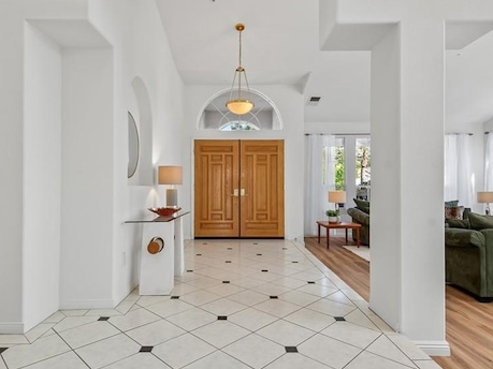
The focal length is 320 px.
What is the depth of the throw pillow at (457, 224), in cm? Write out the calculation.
Edges: (445, 222), (469, 224)
Actual size ≈ 31.5 cm
Apparent size = √((469 - 445)² + (224 - 222)²) = 24 px
Depth = focal length × actual size / apparent size = 320 × 31.5 / 24 = 420.0 cm
